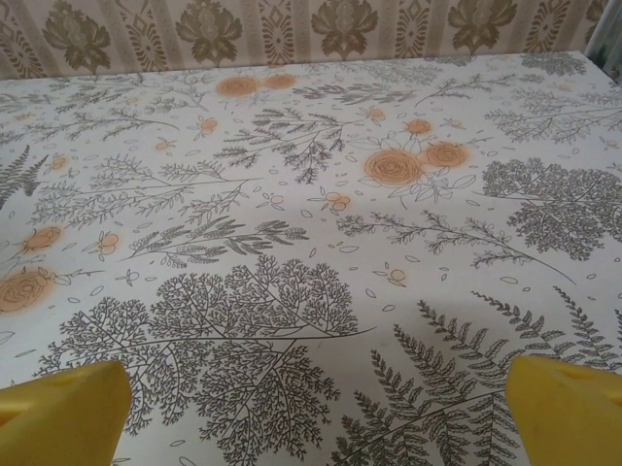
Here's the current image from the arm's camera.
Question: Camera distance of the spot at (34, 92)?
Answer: I'd say 14.5 inches.

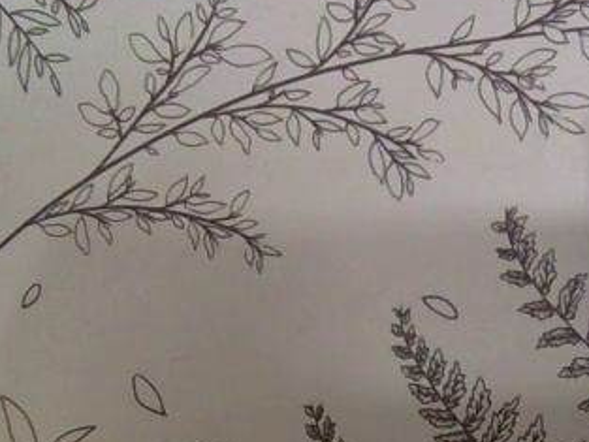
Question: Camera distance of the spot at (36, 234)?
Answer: I'd say 4.4 inches.

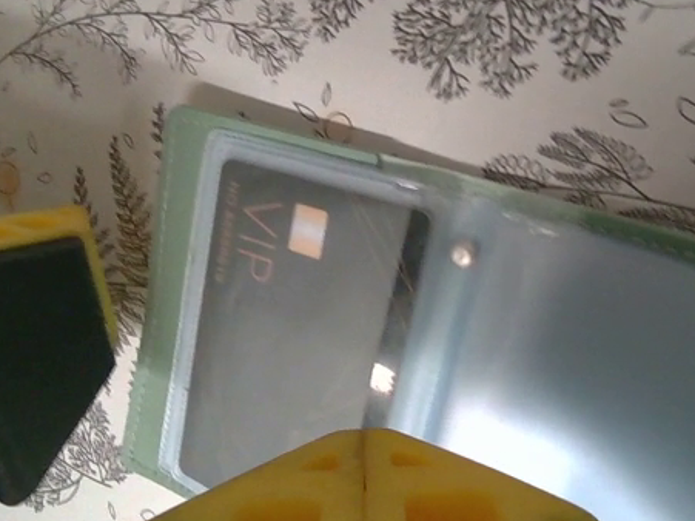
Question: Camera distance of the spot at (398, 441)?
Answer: I'd say 3.4 inches.

